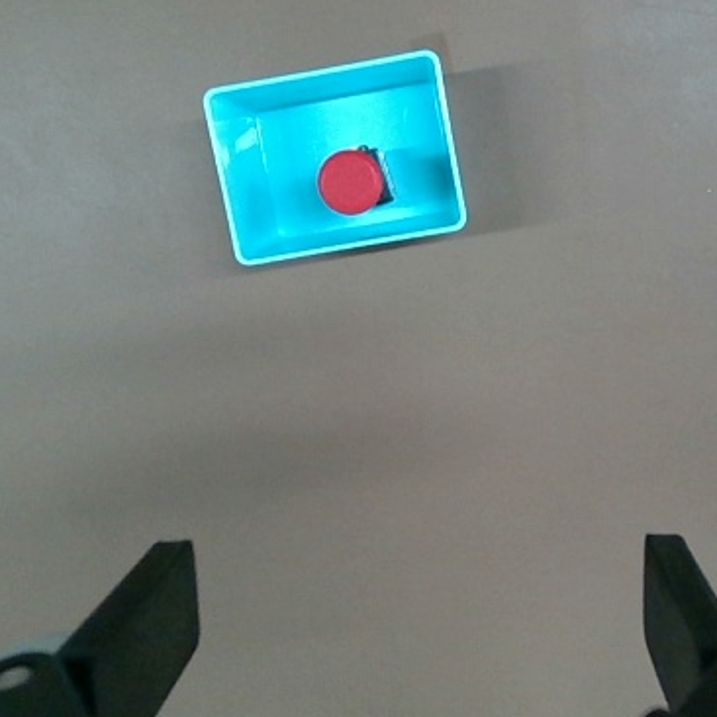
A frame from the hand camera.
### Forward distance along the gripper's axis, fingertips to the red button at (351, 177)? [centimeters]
About 29.5 cm.

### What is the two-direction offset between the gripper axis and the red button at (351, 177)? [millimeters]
Left: 62 mm, then up: 91 mm.

